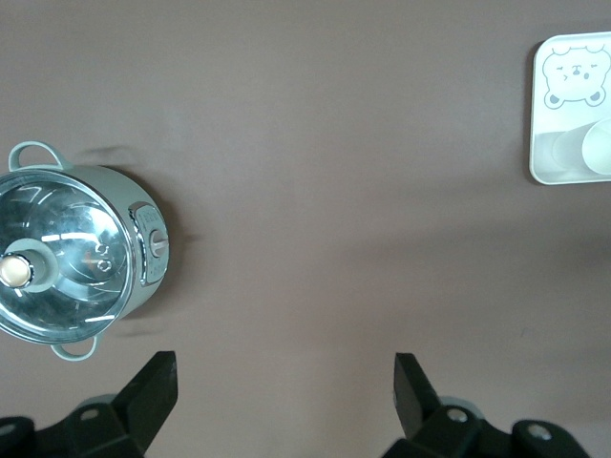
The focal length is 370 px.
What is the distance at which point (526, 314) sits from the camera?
63.4cm

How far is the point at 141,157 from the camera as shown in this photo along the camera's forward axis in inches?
23.60

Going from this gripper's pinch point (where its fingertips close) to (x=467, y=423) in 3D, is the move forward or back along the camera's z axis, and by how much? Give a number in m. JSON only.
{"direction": "back", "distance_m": 0.063}

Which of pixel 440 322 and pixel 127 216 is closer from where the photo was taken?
pixel 127 216

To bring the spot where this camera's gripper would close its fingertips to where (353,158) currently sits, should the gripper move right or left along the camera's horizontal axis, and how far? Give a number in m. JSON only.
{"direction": "right", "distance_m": 0.083}

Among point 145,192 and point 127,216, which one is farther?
point 145,192

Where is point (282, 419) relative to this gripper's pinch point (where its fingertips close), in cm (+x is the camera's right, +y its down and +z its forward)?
(-3.8, 28.1, 51.4)

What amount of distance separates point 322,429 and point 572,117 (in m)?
0.678

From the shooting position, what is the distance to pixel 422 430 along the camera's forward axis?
0.100 meters

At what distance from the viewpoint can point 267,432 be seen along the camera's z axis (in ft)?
2.243

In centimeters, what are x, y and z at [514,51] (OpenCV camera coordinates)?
(31.5, -27.9, 56.2)

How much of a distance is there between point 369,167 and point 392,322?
0.879 feet

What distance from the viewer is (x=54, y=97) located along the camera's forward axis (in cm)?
58.5

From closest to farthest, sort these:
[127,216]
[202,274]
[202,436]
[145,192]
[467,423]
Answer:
1. [467,423]
2. [127,216]
3. [145,192]
4. [202,274]
5. [202,436]

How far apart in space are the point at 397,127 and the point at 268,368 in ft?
1.536

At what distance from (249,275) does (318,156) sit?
0.230 meters

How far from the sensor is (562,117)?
576mm

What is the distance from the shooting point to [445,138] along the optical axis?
1.922 ft

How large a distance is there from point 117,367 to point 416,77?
71.3 cm

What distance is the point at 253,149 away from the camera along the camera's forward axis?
0.594m

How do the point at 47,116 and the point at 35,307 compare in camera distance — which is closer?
the point at 35,307

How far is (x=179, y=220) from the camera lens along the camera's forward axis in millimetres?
617

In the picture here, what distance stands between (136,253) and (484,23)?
23.99 inches

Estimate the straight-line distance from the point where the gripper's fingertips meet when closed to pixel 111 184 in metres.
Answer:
0.458

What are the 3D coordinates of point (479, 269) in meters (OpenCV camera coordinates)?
(0.289, 0.062, 0.622)

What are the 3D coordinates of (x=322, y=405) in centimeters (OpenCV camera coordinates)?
(2.5, 31.5, 67.2)

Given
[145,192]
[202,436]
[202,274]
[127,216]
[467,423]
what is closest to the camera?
[467,423]
